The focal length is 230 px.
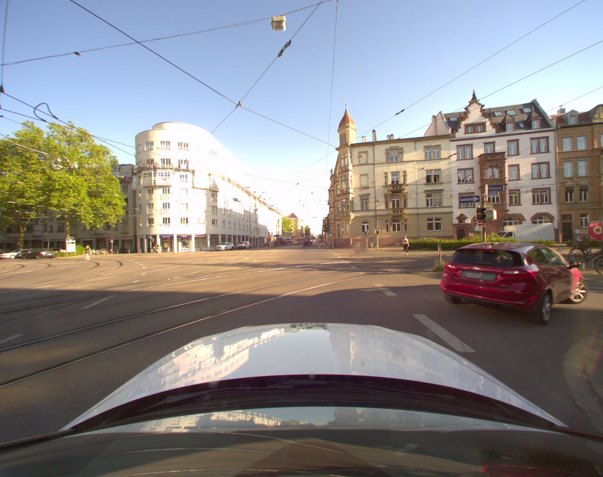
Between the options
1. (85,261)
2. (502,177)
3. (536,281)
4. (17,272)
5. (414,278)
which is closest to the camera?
(536,281)

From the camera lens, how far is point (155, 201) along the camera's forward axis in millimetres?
42064

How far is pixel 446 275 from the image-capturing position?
4.93 m

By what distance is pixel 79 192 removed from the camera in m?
34.2

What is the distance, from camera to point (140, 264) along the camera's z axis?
17.4 meters

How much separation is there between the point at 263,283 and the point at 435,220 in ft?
120

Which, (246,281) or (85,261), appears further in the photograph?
(85,261)

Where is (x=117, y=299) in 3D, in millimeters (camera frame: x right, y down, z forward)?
(-5133, 1679, 6160)

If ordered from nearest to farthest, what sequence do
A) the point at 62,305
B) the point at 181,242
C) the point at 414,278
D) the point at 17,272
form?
the point at 62,305 → the point at 414,278 → the point at 17,272 → the point at 181,242

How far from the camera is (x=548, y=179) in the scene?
33637 mm

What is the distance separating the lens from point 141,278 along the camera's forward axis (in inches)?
400

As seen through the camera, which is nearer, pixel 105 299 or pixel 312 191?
pixel 105 299

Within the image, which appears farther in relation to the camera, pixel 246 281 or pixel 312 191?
pixel 312 191

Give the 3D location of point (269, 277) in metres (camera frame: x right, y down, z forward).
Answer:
(-1.49, 1.63, 9.25)

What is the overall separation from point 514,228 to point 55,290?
4361 cm

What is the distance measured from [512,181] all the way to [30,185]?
7202 centimetres

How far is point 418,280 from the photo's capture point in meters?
8.12

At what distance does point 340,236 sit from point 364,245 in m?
7.73

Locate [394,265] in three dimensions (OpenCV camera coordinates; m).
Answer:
(4.87, 1.53, 12.33)

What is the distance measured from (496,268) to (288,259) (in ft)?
49.0

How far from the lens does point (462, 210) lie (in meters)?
35.8

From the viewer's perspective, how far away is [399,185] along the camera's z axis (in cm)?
3723

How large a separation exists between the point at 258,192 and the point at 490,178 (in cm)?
6238
